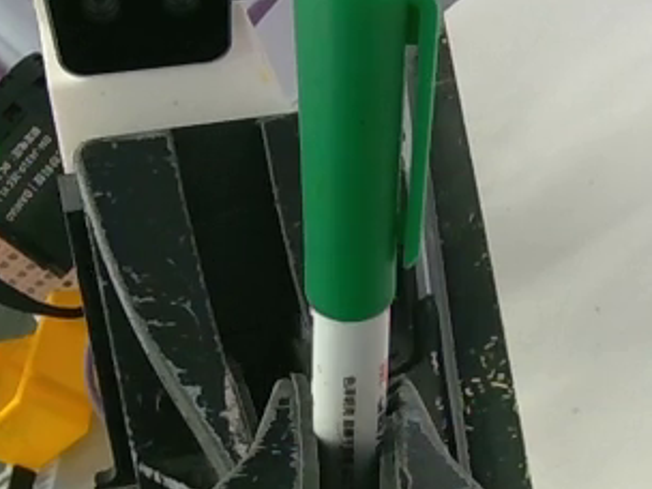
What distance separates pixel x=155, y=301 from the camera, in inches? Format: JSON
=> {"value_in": 6.8}
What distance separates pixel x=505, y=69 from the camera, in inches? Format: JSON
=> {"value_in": 24.9}
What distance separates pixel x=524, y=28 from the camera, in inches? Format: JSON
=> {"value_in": 25.4}
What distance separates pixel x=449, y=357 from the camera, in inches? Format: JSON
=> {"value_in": 20.4}
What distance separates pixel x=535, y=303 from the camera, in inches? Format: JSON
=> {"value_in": 19.0}
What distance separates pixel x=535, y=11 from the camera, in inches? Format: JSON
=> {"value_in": 25.4}
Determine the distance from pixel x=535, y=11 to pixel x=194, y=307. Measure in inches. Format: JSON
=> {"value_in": 21.4}
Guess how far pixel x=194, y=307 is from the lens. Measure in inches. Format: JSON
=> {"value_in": 6.8}
